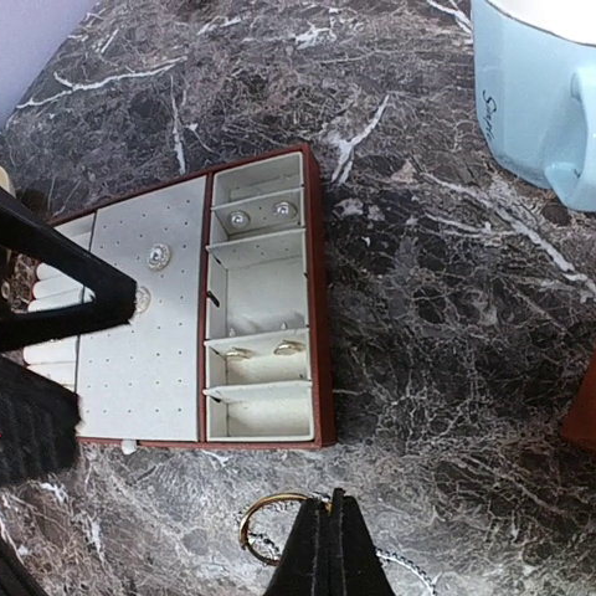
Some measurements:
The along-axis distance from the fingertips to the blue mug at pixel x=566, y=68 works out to 6.9 cm.
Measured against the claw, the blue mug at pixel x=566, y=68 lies right.
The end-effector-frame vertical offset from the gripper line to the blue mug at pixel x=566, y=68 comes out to 10.7 cm up.
